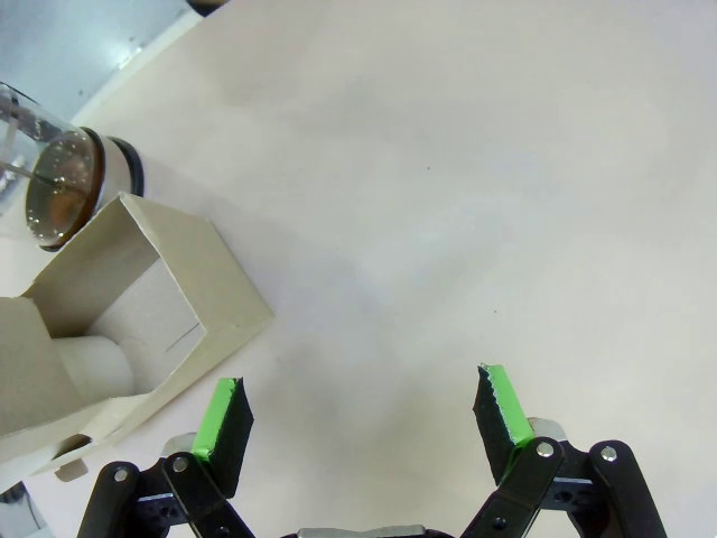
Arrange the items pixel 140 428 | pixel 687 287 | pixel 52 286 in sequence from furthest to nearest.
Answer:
pixel 140 428, pixel 687 287, pixel 52 286

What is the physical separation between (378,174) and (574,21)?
0.653ft

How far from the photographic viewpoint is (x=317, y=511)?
0.236 m

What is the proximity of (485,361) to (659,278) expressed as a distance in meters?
0.132

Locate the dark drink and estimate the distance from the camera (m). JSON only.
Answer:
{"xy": [58, 193], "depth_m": 0.200}

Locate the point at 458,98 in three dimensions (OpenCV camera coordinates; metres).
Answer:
(0.065, -0.115, 0.243)

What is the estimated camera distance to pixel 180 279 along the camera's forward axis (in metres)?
0.169

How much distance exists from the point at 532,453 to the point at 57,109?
2.105 metres

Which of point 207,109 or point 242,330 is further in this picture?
point 207,109

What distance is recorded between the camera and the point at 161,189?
270 mm

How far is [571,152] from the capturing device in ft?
0.754

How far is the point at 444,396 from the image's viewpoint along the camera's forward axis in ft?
0.759

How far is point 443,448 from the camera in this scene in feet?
0.750

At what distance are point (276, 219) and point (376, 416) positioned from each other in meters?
0.138

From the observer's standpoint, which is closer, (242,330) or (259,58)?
(242,330)

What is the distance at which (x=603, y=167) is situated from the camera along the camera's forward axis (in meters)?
0.226

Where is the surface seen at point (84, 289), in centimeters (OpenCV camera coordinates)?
(-17.7, 1.0, 22.2)

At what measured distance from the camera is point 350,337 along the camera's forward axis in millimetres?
242
